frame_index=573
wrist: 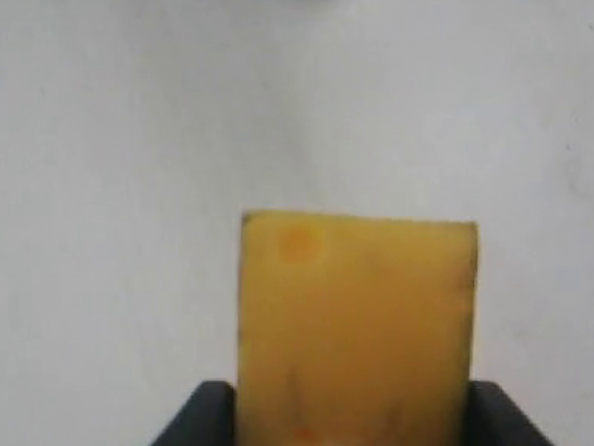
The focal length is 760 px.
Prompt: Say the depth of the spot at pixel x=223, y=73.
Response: 21.8 cm or so.

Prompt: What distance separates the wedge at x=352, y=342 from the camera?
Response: About 9.7 cm from the camera.

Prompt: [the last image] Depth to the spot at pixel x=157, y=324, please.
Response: It's roughly 19.3 cm from the lens.

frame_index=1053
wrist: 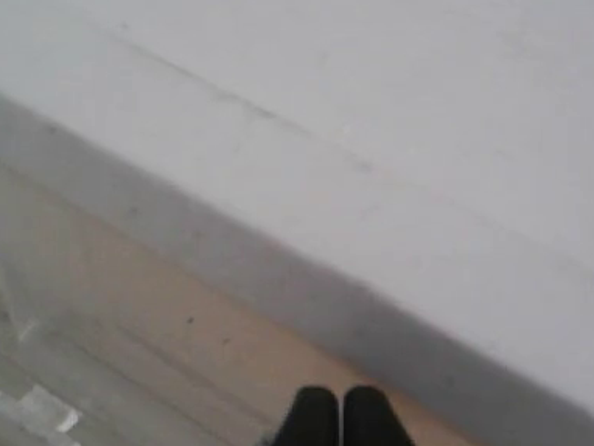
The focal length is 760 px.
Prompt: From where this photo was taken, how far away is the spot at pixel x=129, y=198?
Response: Its depth is about 10.8 cm.

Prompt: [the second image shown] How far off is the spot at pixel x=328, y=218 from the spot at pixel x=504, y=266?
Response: Estimated: 2.2 cm.

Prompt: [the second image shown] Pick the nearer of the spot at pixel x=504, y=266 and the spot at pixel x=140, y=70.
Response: Closer: the spot at pixel x=504, y=266

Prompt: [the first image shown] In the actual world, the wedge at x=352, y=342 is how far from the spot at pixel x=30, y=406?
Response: ~12.1 cm

